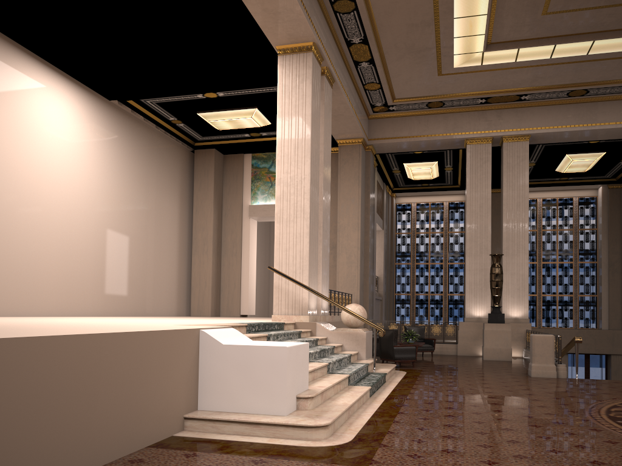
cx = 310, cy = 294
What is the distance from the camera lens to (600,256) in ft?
69.2

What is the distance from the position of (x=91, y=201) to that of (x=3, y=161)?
8.47ft

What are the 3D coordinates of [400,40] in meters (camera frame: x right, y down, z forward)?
(2.01, -5.72, 12.03)

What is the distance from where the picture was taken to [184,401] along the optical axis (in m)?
5.09

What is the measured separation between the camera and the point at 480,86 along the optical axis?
47.2 ft

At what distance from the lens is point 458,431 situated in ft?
17.2

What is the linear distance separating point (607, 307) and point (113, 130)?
61.0 feet

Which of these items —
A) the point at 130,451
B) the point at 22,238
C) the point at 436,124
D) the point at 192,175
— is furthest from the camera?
the point at 192,175

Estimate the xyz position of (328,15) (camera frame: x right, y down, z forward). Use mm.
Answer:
(365, -5689, 10905)

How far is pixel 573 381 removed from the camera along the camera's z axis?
949cm

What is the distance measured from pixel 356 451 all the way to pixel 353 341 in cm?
547

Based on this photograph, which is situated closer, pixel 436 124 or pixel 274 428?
pixel 274 428

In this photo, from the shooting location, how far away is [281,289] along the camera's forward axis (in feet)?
33.8

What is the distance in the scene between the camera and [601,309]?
20942 millimetres

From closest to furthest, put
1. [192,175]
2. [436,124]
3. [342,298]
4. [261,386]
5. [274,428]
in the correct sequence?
[274,428] → [261,386] → [342,298] → [436,124] → [192,175]

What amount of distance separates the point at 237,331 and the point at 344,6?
7754 mm

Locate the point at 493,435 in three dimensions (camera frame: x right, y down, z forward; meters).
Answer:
(1.75, 1.35, 5.12)

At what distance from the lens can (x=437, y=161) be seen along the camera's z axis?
60.7ft

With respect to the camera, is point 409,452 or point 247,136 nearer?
point 409,452

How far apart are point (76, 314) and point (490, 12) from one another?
1104 centimetres

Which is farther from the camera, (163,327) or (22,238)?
(22,238)

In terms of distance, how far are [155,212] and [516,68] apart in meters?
10.3

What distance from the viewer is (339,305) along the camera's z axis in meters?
9.32
